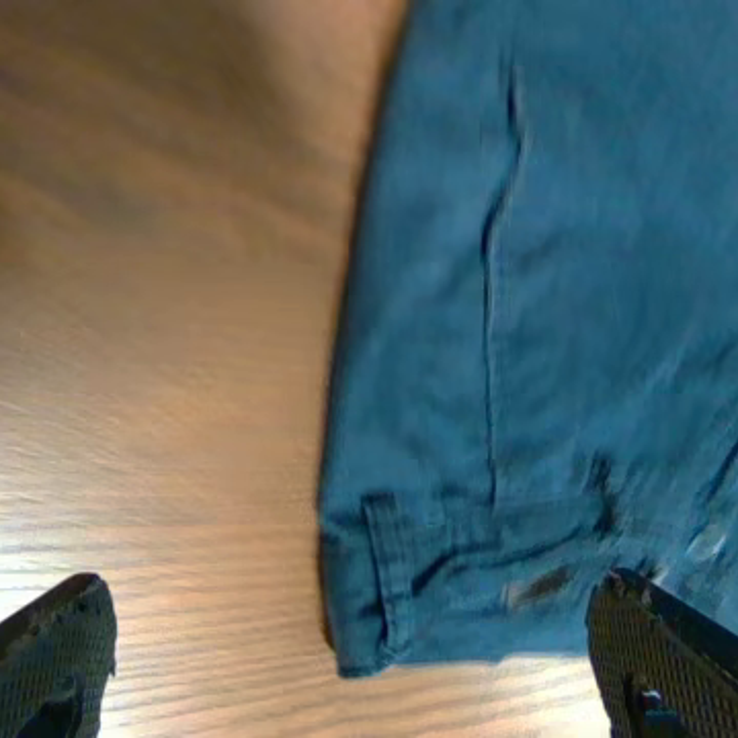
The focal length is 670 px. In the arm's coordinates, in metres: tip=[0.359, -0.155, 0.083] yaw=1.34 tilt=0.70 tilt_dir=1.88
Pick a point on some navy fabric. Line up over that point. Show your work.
Navy fabric: pixel (669, 382)
Going straight down, the gripper lands at: (134, 463)
Gap right in the picture ≈ 0.241 m
Gap up in the picture ≈ 0.005 m
Picture right, in the arm's axes = (cos(yaw), sin(yaw)) = (cos(1.34), sin(1.34)) = (0.229, 0.973)
Picture up, in the arm's axes = (-sin(yaw), cos(yaw)) = (-0.973, 0.229)
Move = gap right * picture right + gap up * picture up = 0.241 * (0.229, 0.973) + 0.005 * (-0.973, 0.229) = (0.050, 0.236) m
New position = tip + move = (0.359, -0.155) + (0.050, 0.236) = (0.409, 0.081) m
Length of the move = sqrt(0.050^2 + 0.236^2) = 0.241 m
Lined up before moving (within 0.02 m)? 0.241 >= 0.02, so no
